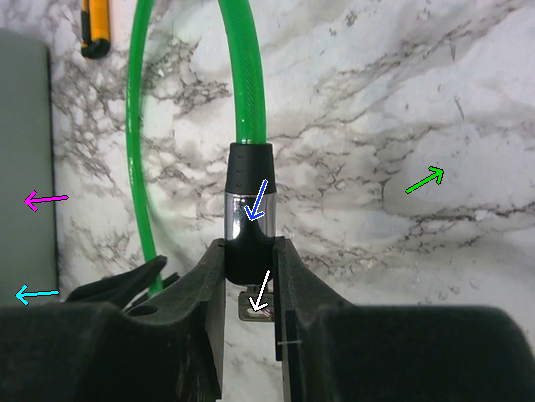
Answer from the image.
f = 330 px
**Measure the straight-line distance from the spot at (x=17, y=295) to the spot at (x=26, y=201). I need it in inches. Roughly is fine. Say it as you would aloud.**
Five inches

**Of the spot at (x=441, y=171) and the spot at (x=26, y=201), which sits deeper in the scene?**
The spot at (x=26, y=201)

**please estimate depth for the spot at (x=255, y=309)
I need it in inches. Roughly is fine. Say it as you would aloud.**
Six inches

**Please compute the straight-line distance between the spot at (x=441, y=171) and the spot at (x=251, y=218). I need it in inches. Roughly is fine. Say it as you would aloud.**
Five inches

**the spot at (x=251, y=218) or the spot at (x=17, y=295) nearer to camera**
The spot at (x=251, y=218)

